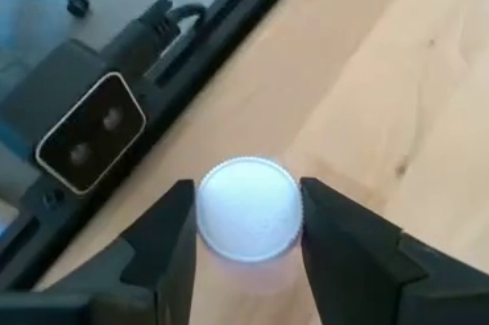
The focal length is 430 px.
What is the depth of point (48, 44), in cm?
126.1
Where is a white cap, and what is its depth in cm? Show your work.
Pixel: (248, 190)
Opposite edges: (249, 157), (249, 261)
Apparent size = 261 − 157 = 104 px
True size ≈ 2.5 cm
Distance = focal length × true size / apparent size = 430 × 2.5 / 104 = 10.3 cm
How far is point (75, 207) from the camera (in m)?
0.18
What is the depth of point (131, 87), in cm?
16.9
